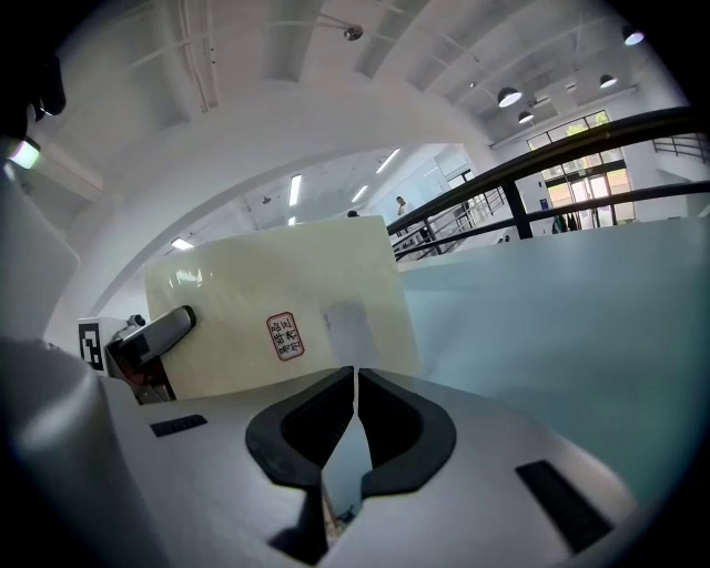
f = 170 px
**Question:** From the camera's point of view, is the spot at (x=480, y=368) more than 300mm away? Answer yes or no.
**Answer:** No.

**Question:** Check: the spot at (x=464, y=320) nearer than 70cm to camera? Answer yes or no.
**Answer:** Yes.

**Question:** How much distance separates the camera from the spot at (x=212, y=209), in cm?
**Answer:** 132.9

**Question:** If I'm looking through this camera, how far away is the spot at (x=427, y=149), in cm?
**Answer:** 405.6

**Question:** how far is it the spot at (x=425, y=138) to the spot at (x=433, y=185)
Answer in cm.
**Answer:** 256.3

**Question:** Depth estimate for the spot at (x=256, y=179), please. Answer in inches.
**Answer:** 55.8

